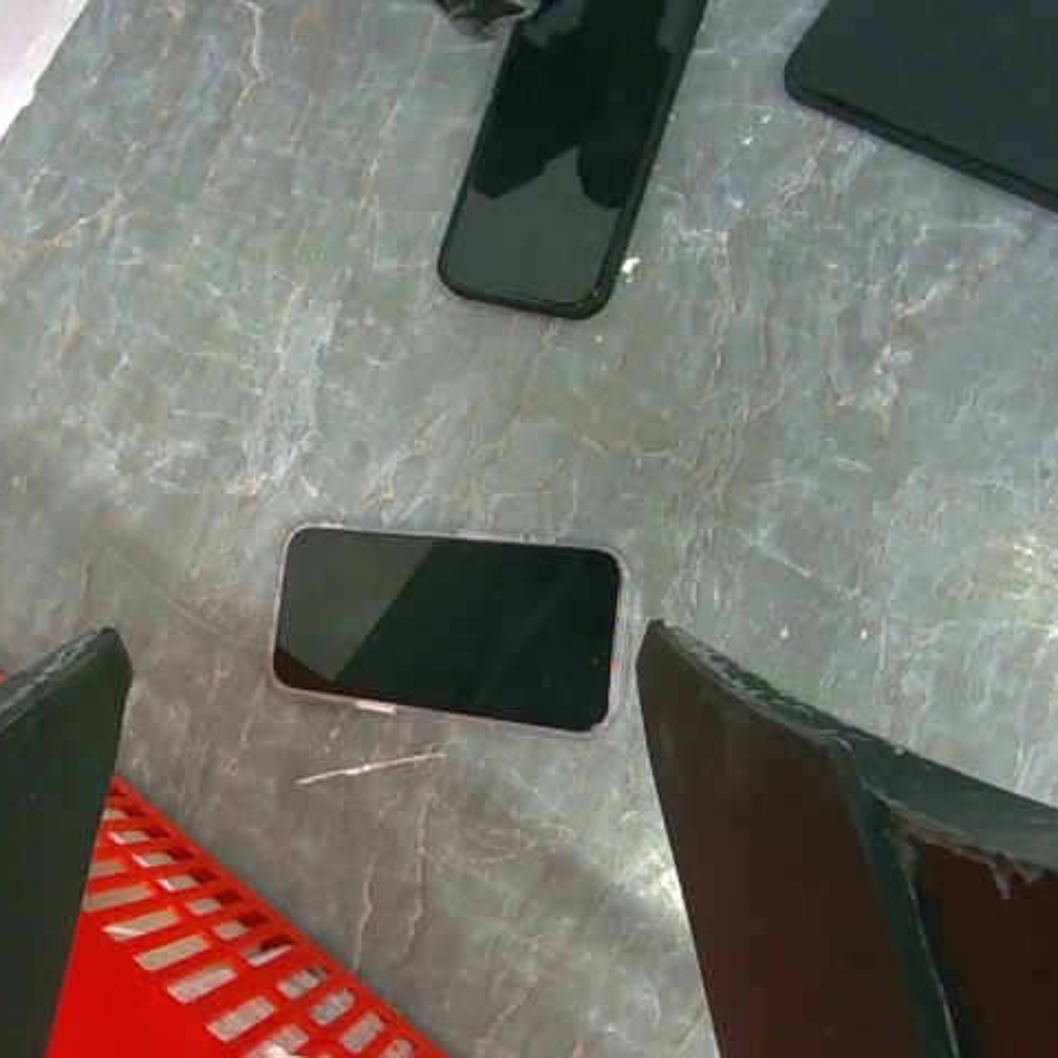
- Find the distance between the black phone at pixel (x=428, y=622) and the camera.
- Approx. 38.8cm.
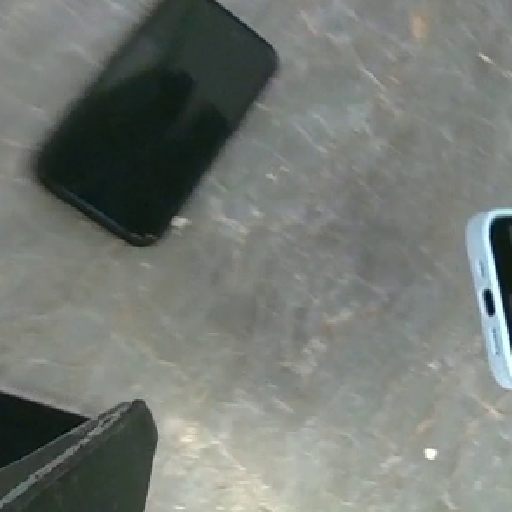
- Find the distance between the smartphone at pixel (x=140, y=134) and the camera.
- Approx. 40.2cm.
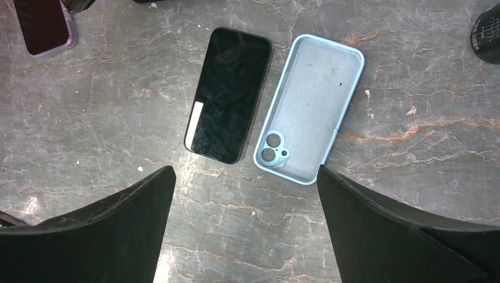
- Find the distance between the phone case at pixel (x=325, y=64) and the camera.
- Approx. 26.8cm.
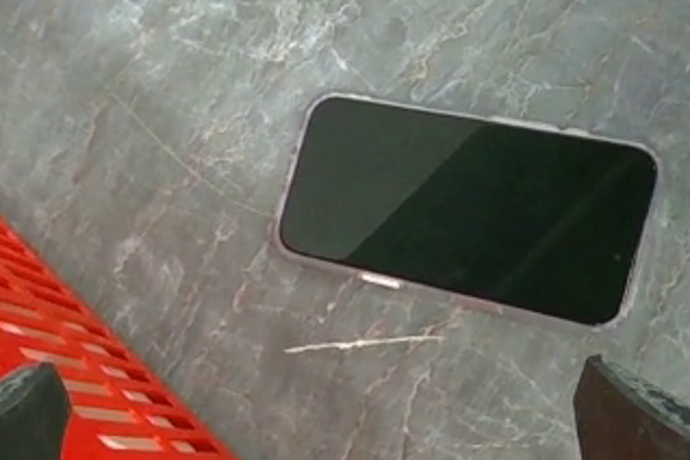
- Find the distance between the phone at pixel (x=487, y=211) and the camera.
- Approx. 36.9cm.
